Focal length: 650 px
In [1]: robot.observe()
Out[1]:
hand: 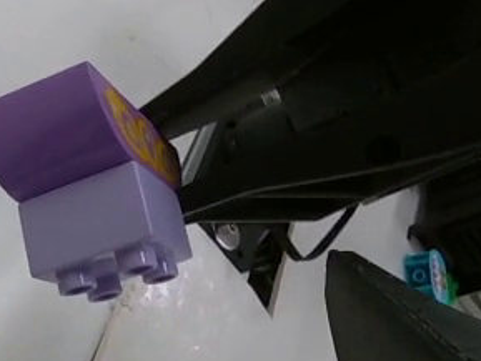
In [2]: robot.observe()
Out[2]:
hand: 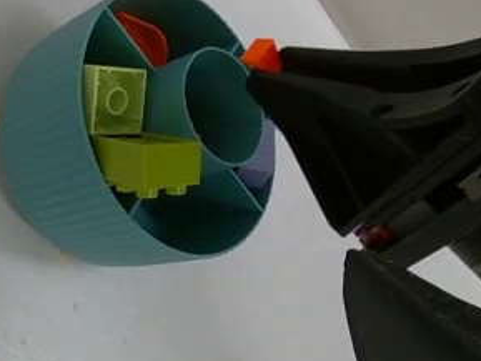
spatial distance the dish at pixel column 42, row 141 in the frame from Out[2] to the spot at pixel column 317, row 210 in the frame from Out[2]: 345 mm
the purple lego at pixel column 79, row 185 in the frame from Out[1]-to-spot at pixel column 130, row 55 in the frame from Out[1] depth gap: 316 mm
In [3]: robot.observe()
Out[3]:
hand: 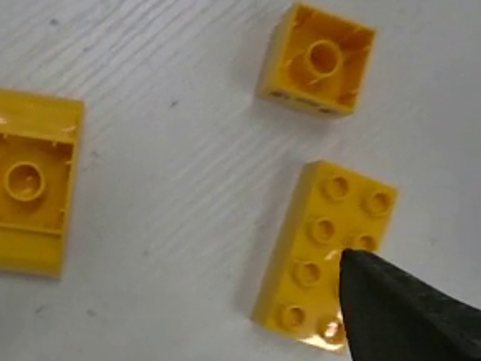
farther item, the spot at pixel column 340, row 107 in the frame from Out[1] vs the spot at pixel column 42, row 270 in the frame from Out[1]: the spot at pixel column 340, row 107 in the frame from Out[1]
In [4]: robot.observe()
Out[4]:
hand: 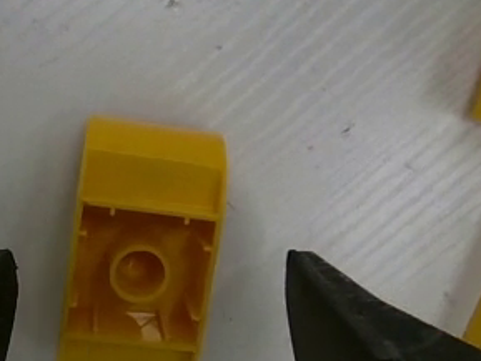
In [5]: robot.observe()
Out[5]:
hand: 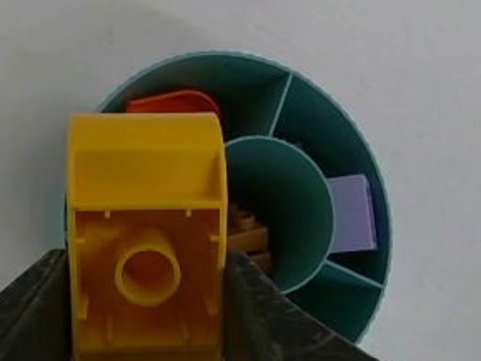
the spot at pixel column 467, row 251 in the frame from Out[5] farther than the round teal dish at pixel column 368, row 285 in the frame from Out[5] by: 142 mm
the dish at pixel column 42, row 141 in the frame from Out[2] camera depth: 306 mm
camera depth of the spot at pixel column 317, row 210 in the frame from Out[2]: 606 mm
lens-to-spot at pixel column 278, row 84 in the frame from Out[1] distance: 209 mm
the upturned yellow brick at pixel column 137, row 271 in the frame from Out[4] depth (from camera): 143 mm
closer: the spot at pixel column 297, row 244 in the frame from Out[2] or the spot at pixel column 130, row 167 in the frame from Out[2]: the spot at pixel column 130, row 167 in the frame from Out[2]
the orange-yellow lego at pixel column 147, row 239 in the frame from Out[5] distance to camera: 131 mm
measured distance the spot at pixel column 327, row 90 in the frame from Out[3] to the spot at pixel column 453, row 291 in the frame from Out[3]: 97 mm
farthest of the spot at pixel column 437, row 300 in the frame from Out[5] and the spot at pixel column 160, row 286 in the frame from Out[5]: the spot at pixel column 437, row 300 in the frame from Out[5]
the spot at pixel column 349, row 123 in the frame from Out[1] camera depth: 168 mm
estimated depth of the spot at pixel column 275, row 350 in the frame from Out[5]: 88 mm
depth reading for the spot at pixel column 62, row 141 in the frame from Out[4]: 152 mm
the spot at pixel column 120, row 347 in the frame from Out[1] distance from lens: 357 mm
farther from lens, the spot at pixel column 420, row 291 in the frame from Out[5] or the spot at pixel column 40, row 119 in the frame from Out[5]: the spot at pixel column 420, row 291 in the frame from Out[5]
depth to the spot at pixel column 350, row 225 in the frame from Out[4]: 171 mm
